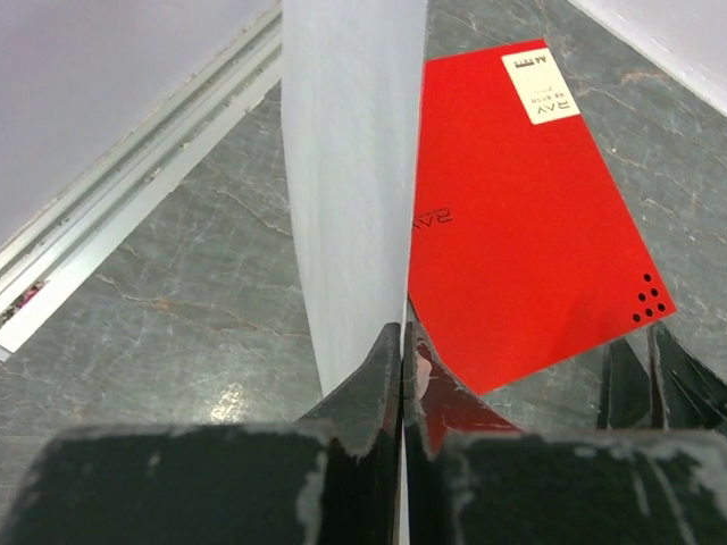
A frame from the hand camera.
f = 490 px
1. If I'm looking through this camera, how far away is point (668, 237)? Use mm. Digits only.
472
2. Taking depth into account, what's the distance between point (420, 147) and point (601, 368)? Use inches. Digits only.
10.1
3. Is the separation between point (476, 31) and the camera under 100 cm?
yes
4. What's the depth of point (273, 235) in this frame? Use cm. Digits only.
40.2
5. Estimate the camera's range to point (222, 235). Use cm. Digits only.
39.5
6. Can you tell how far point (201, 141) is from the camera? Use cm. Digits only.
42.1
